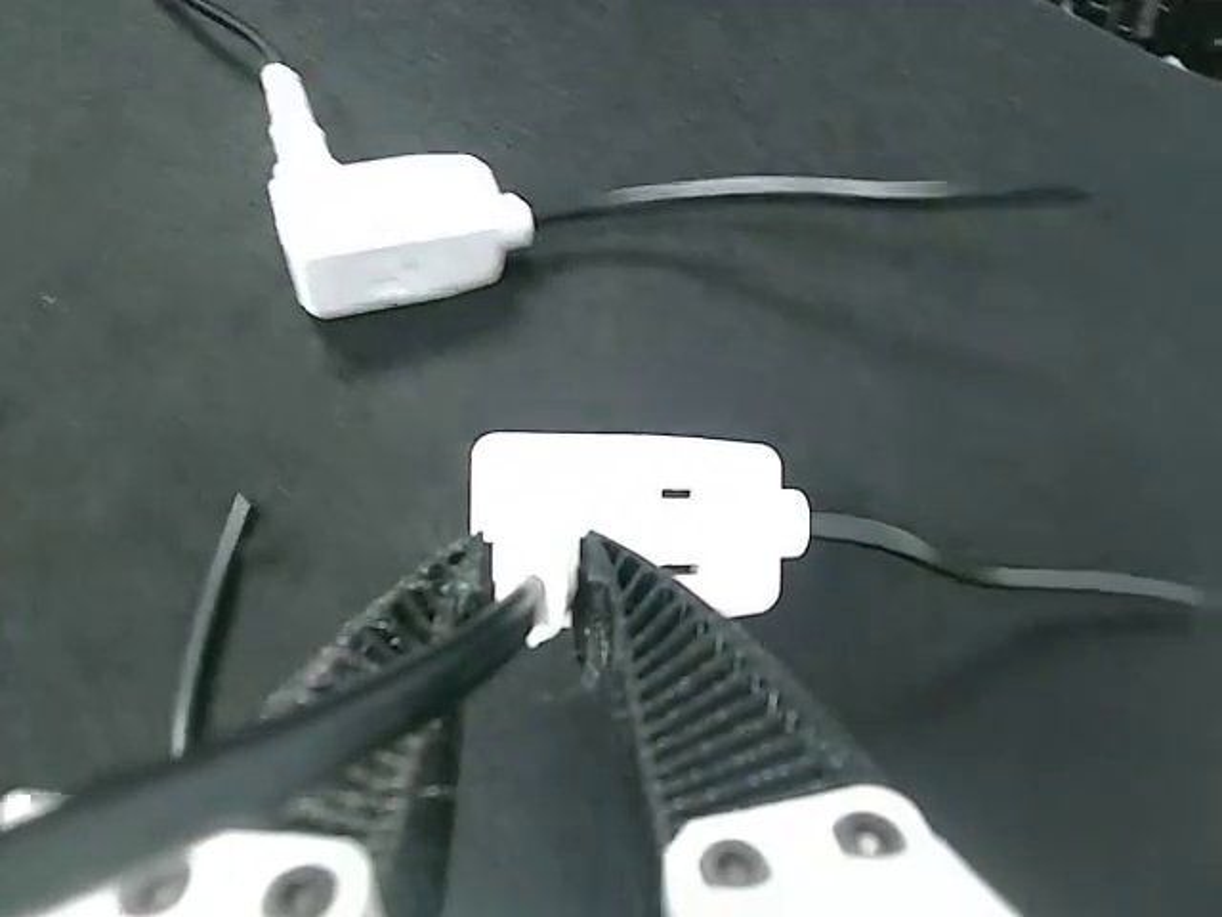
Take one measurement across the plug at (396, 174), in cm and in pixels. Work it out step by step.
True size ~ 4.9 cm
Opposite edges: (269, 196), (478, 160)
Apparent size = sqrt((478 - 269)**2 + (196 - 160)**2) = 212 px
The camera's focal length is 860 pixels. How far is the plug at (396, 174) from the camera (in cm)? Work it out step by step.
Distance = focal length * true size / apparent size = 860 * 4.9 / 212 = 19.9 cm
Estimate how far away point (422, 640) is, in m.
0.106
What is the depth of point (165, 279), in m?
0.215
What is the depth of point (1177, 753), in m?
0.207
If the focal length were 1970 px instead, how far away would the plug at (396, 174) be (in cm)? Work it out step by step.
Distance = focal length * true size / apparent size = 1970 * 4.9 / 212 = 45.5 cm
